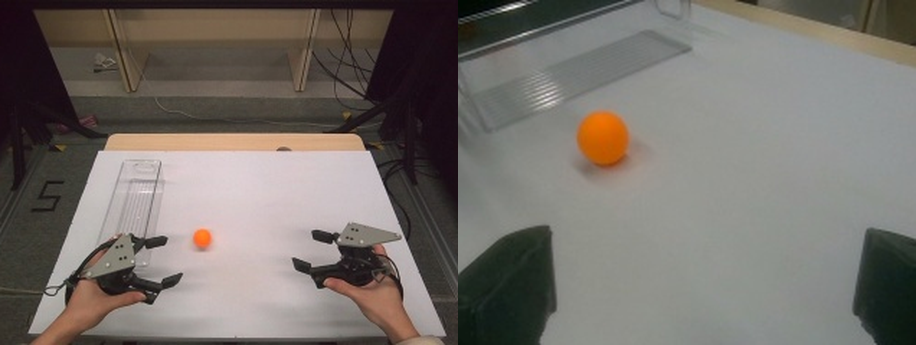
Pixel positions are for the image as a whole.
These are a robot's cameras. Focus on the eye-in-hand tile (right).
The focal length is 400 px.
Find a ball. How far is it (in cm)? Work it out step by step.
Position in the image: (603, 138)
Edge pixels: (603, 110), (603, 165)
Apparent size = 165 - 110 = 55 px
Real size: about 4.1 cm
Distance = focal length * real size / apparent size = 400 * 4.1 / 55 = 29.8 cm
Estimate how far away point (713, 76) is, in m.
0.416
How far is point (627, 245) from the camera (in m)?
0.258
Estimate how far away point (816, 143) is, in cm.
31.7
